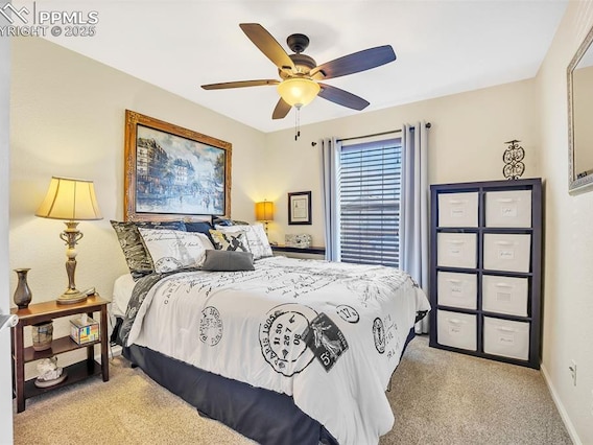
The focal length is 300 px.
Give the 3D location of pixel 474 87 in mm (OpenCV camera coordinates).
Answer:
(1849, -1403, 3037)

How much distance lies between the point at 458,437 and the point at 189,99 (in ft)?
12.5

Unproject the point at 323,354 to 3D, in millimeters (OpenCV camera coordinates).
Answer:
(122, 598, 1339)

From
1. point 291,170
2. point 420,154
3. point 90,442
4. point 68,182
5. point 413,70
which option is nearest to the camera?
point 90,442

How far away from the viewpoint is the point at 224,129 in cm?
390

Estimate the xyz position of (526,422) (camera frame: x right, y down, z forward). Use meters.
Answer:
(1.41, 1.22, 1.79)

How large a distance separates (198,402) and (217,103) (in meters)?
3.06

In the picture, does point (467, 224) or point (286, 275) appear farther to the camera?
point (467, 224)

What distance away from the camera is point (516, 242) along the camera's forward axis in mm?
2564

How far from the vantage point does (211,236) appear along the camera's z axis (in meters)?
2.96

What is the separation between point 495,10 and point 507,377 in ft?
8.82

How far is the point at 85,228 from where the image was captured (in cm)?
256

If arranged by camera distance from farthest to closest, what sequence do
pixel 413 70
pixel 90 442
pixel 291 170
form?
1. pixel 291 170
2. pixel 413 70
3. pixel 90 442

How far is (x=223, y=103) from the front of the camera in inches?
139

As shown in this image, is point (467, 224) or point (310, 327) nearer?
point (310, 327)

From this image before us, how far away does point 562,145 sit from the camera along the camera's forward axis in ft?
6.46

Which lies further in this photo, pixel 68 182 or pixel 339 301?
pixel 68 182

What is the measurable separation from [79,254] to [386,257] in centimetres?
317

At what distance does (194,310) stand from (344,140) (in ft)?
9.58

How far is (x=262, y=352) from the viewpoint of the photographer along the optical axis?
1516 millimetres

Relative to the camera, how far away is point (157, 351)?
2.10 m

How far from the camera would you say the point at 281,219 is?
4481 mm

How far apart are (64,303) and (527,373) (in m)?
3.63
